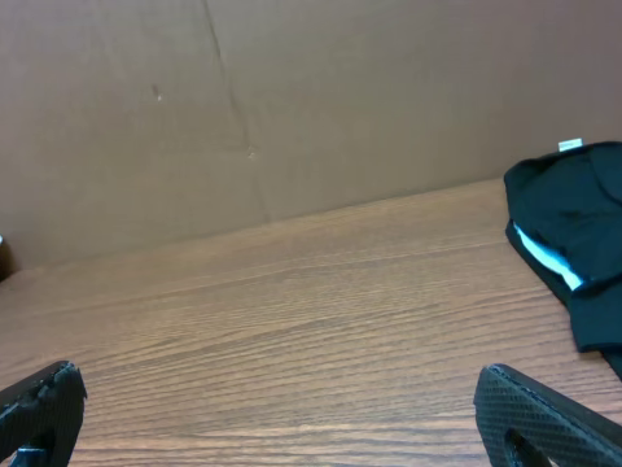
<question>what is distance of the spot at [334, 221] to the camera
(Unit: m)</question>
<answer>0.600 metres from the camera.</answer>
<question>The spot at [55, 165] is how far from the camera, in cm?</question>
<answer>Looks like 61.0 centimetres.</answer>
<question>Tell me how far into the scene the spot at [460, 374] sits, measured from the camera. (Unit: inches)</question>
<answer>Close to 12.6 inches.</answer>
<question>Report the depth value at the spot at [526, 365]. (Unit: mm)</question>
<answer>About 315 millimetres.</answer>
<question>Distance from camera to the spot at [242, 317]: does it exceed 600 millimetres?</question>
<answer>no</answer>
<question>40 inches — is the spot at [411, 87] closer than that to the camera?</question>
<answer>yes</answer>
